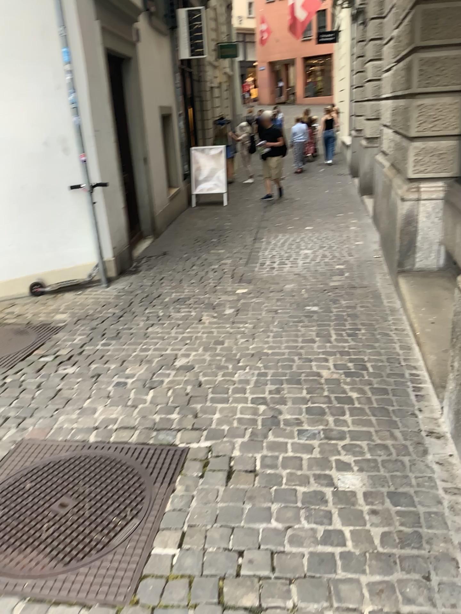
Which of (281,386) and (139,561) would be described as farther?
(281,386)

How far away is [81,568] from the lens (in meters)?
1.66

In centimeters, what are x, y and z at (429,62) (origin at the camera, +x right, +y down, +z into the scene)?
(148, -176, 378)

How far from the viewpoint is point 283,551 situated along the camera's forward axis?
1659 mm

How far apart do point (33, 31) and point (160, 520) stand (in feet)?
13.4

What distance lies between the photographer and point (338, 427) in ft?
7.76

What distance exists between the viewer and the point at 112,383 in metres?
2.92

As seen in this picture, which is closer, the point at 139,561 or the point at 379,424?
the point at 139,561

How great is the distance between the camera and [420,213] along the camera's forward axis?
408 cm

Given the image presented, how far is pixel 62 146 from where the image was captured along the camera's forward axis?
4590mm

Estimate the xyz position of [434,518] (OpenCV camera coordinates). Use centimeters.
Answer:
(71, 76, 178)

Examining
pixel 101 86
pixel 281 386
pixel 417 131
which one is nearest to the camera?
pixel 281 386

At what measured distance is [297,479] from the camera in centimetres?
201

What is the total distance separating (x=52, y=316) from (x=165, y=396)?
5.82 ft

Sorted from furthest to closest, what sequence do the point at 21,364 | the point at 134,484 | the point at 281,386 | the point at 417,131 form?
the point at 417,131 → the point at 21,364 → the point at 281,386 → the point at 134,484

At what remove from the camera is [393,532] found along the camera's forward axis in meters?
1.72

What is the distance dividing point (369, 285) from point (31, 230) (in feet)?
10.1

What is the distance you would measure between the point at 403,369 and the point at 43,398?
202cm

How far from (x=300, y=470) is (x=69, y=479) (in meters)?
0.94

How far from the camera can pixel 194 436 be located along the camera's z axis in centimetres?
234

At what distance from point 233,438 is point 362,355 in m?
1.19

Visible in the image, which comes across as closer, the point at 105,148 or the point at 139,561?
the point at 139,561

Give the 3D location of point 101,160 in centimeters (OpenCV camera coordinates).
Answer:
(-120, -131, 480)
